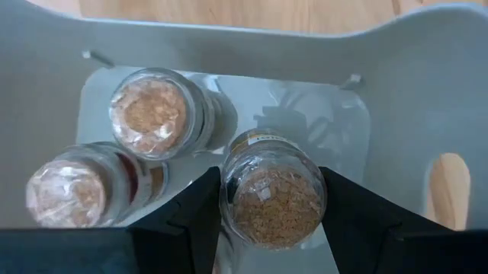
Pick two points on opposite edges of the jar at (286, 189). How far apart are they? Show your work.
Real size ≈ 3.6 cm
Endpoints: (220, 189), (325, 189)
Size in pixels = 325 - 220 = 105 px
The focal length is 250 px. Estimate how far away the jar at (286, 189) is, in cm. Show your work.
Distance = focal length * real size / size in pixels = 250 * 3.6 / 105 = 8.6 cm
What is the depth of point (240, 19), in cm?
15.2
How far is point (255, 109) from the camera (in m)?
0.15
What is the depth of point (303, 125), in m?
0.15
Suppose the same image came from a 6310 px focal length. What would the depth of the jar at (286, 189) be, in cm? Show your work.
Distance = focal length * real size / size in pixels = 6310 * 3.6 / 105 = 216.3 cm
